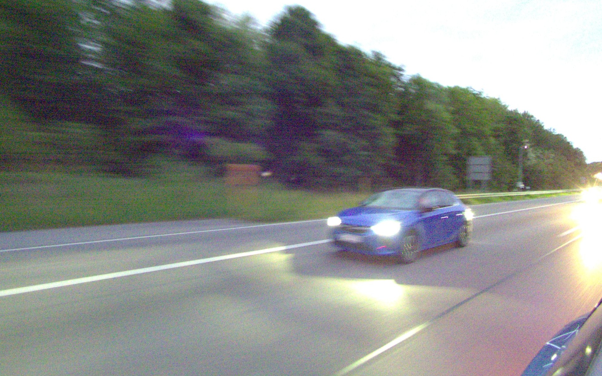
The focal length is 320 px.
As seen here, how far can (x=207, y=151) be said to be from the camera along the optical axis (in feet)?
68.0

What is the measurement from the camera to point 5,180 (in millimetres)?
11626

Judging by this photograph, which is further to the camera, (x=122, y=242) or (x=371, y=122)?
(x=371, y=122)

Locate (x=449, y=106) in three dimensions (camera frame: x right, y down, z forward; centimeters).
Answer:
(1789, -941, 3905)

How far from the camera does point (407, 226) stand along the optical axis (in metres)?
6.14

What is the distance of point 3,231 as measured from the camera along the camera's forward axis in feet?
30.4

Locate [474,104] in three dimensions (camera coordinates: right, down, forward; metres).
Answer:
(24.79, -11.47, 46.41)

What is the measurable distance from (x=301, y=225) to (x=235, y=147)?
9.63 metres

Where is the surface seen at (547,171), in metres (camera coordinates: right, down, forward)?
(53.01, -3.52, 70.33)

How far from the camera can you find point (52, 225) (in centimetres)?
1008

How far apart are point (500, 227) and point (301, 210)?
25.0 feet

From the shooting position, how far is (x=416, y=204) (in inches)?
272

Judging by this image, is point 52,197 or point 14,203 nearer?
point 14,203

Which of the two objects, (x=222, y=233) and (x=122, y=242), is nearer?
(x=122, y=242)

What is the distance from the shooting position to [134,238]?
8.67 meters

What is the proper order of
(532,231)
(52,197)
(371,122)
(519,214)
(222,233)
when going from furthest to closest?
(371,122) > (519,214) > (52,197) > (532,231) > (222,233)

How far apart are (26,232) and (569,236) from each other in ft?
51.3

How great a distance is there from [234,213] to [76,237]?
5.61 m

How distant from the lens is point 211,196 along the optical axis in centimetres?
1514

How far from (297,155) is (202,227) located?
1625 cm

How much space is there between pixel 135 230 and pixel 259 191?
822cm

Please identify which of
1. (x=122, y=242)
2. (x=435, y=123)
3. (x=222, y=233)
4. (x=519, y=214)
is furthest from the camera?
(x=435, y=123)

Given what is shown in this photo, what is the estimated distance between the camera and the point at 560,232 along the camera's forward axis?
10253 mm
